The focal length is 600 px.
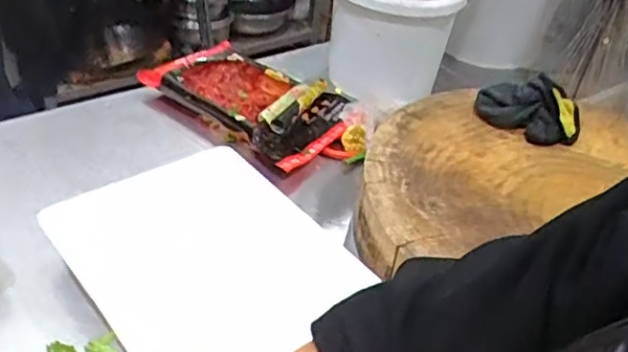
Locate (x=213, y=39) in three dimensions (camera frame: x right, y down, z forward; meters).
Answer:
(-0.363, -0.490, 2.166)

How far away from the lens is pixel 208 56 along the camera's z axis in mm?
957

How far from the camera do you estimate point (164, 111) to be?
890 millimetres

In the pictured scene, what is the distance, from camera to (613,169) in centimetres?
70.6

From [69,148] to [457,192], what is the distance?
50.8 cm

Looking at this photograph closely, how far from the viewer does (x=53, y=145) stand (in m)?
0.80

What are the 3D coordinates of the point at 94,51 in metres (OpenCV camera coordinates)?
(-0.696, -0.396, 1.912)

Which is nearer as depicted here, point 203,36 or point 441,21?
point 441,21

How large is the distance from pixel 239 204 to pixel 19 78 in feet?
4.63

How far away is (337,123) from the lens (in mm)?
883

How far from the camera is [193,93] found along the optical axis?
0.90m

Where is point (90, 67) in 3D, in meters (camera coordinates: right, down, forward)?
(-0.717, -0.349, 1.936)

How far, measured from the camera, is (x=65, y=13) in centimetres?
174.3

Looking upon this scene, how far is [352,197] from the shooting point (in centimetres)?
83.1

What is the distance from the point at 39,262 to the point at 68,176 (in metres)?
0.15

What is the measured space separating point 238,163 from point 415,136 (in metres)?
0.22

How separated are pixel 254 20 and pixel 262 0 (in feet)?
0.74

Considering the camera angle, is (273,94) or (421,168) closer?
(421,168)

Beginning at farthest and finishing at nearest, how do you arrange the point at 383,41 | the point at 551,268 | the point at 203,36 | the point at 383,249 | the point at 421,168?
the point at 203,36 → the point at 383,41 → the point at 421,168 → the point at 383,249 → the point at 551,268

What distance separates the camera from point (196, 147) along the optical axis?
856 mm

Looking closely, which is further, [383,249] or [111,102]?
[111,102]

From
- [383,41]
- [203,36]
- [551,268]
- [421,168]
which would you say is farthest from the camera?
[203,36]

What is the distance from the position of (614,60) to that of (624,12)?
0.290 feet
